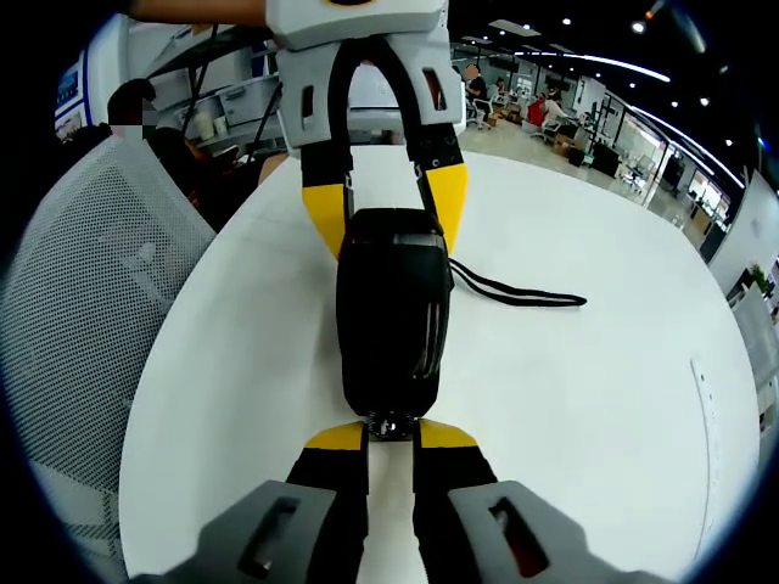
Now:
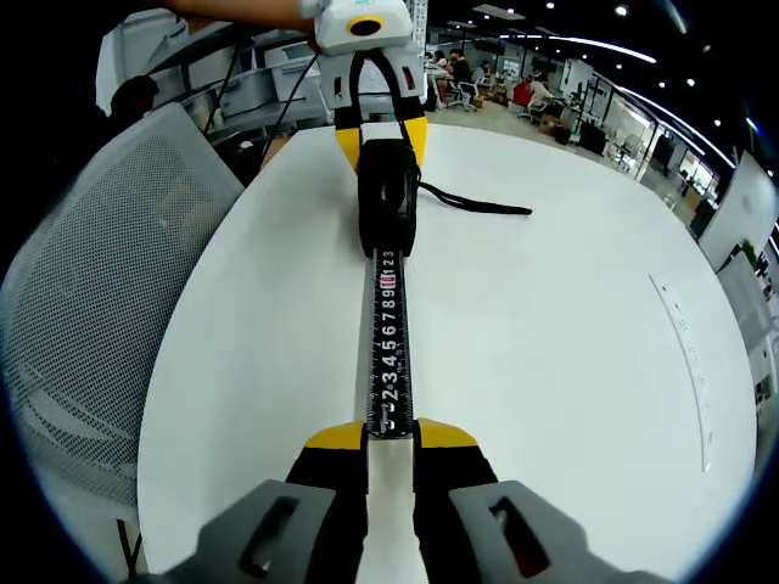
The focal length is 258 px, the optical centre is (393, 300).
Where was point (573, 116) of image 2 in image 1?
[587, 136]
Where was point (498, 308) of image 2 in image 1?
[531, 474]
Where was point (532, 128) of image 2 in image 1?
[545, 148]
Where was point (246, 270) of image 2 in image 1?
[200, 385]
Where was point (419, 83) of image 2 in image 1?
[453, 99]
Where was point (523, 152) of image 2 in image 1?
[559, 193]
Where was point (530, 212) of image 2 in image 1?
[581, 301]
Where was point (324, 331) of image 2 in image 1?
hidden
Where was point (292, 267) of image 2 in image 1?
[255, 396]
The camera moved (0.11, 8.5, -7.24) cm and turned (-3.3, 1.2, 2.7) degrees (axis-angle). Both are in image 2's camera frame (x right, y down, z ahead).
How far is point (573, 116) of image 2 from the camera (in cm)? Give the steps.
Match in image 1: (587, 136)
Lens distortion: too large to triangulate
Depth ≈ 288.3 cm
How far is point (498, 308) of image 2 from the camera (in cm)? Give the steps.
Match in image 1: (531, 474)
Lens distortion: too large to triangulate
Depth ≈ 18.9 cm
